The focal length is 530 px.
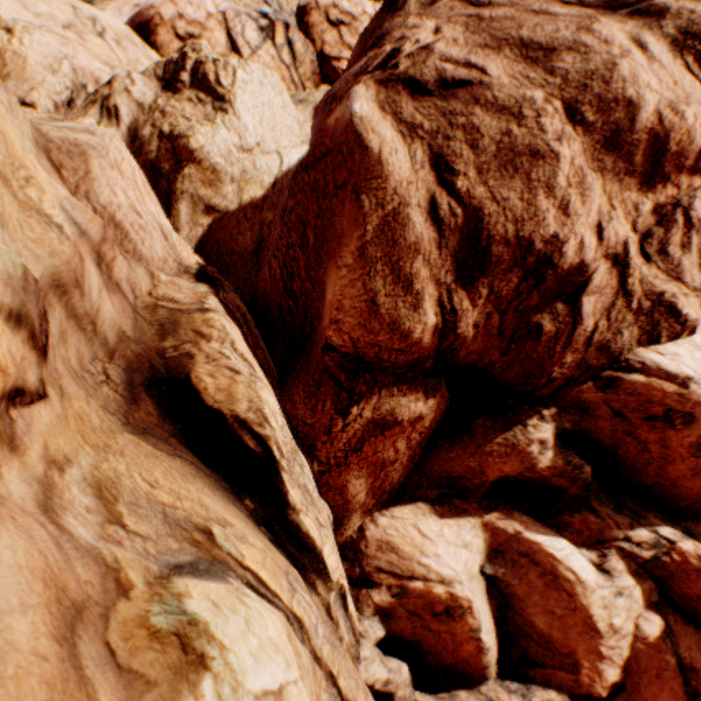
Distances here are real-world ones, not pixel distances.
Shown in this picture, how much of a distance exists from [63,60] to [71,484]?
72.0 ft

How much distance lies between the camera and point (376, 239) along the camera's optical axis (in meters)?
11.6

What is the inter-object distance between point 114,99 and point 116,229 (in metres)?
11.7

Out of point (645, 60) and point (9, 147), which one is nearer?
point (9, 147)

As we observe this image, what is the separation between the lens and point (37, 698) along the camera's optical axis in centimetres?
341

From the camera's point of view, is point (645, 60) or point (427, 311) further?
point (645, 60)

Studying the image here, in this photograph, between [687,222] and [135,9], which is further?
[135,9]

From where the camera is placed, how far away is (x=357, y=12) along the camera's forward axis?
4940cm

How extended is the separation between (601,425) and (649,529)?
2408mm

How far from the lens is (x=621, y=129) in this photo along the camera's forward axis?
1249 centimetres

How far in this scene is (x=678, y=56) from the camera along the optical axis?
1349cm

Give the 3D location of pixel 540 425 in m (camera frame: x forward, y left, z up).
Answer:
(12.55, -4.35, -1.80)

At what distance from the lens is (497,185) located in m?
11.8

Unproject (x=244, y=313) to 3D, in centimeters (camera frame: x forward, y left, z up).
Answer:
(1404, 290, 94)

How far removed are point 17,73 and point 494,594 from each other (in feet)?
77.7

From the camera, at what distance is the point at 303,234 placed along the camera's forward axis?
45.4ft

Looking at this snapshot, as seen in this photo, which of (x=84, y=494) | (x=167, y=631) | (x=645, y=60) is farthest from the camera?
(x=645, y=60)

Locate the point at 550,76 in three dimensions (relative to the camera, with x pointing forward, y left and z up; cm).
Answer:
(1276, -432, 596)

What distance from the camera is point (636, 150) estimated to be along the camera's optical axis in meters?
12.6

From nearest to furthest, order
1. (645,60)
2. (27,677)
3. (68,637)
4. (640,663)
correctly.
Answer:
(27,677), (68,637), (640,663), (645,60)

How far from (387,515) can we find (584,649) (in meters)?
4.95

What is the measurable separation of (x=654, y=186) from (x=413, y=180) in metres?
5.52

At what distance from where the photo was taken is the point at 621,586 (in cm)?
1112
